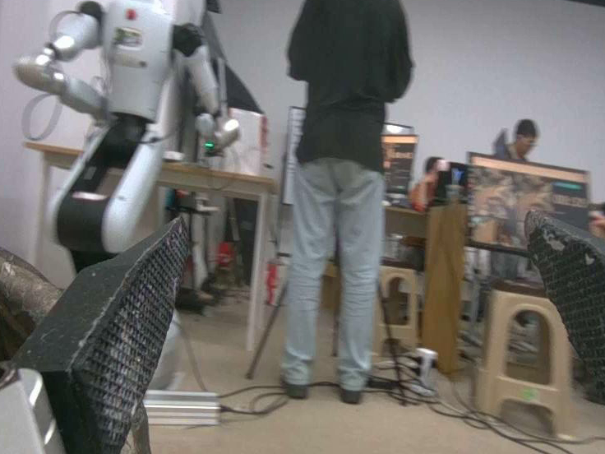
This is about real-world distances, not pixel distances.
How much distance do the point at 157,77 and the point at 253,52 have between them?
3452 millimetres

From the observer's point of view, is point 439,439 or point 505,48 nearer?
point 439,439

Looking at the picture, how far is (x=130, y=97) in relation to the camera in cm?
160.6

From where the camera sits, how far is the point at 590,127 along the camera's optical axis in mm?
4677

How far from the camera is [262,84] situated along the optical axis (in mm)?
4883

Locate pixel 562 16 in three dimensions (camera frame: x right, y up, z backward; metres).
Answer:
(3.227, 1.957, -4.735)

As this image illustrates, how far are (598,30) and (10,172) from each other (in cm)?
610.7

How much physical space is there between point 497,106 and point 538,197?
3.418 meters

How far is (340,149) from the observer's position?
164.4cm

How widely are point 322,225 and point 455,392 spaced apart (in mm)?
914

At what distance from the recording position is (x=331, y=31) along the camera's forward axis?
5.472 feet

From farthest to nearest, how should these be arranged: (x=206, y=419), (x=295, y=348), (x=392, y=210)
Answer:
(x=392, y=210)
(x=295, y=348)
(x=206, y=419)

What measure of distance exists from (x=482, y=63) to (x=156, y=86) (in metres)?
4.359

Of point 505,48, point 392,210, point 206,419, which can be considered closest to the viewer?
point 206,419

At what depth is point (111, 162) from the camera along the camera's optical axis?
5.250 ft

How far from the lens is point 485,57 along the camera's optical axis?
4.797 metres

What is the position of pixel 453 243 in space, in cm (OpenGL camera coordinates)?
(85.4, -7.1, -222.4)

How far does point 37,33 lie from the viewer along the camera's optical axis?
2695 millimetres

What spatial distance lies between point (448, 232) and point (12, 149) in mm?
2704

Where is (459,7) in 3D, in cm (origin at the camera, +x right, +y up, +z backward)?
(197.4, 206.4, -486.7)

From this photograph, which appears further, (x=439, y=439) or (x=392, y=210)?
(x=392, y=210)

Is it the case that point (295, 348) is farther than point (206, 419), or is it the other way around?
point (295, 348)

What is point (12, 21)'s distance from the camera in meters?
2.470
